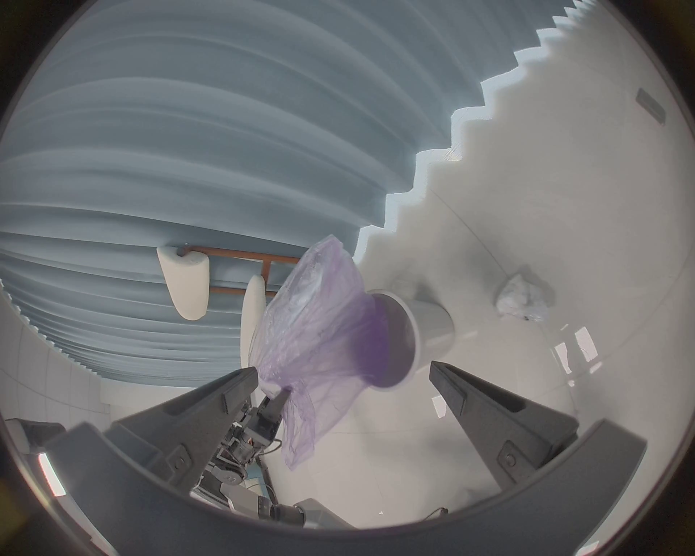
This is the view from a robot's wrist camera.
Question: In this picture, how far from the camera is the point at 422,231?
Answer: 60.5 centimetres.

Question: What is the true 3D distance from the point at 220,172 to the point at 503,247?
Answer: 76.4 centimetres.

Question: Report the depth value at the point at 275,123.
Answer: 35.7 centimetres.

